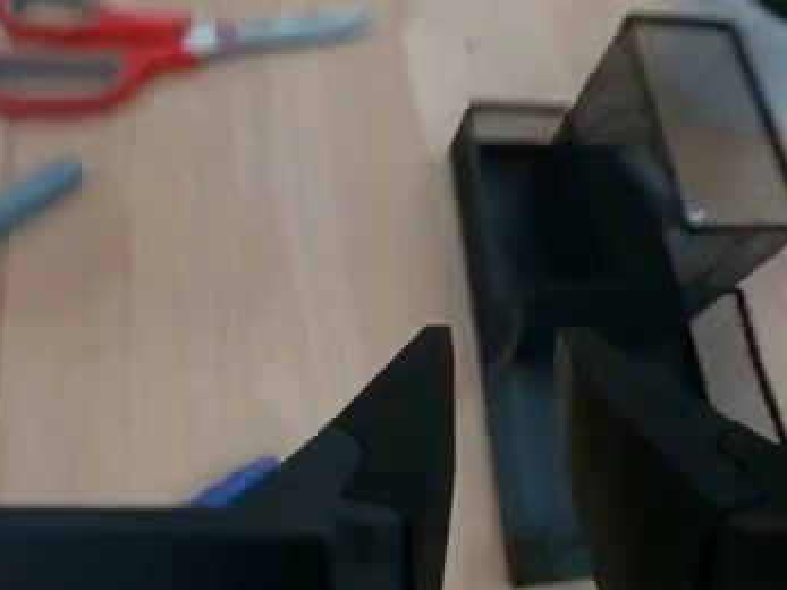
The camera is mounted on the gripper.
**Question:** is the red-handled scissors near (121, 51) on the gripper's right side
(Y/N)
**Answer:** N.

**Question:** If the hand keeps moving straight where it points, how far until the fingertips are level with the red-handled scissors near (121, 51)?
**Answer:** 25.6 cm.

